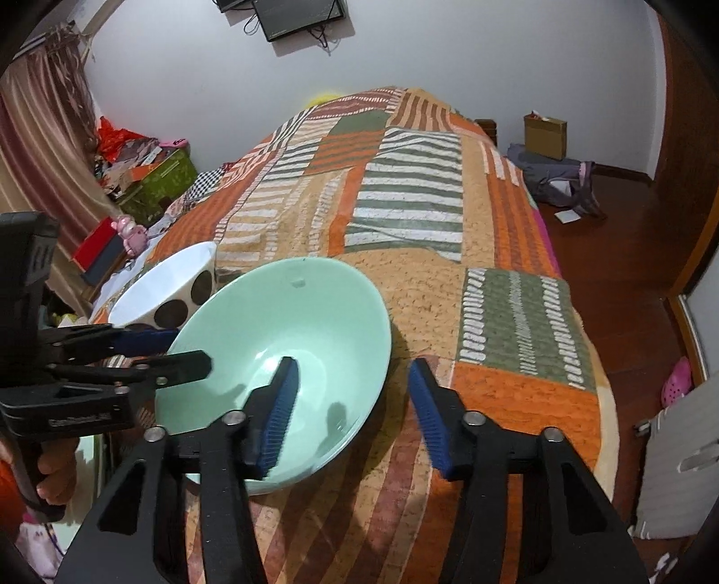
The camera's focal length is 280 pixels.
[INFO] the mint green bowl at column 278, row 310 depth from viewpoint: 7.4 in
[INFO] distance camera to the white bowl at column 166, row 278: 11.4 in
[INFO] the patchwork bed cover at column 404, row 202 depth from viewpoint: 11.7 in
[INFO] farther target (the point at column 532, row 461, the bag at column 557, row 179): The bag at column 557, row 179
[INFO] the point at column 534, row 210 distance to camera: 11.7 in
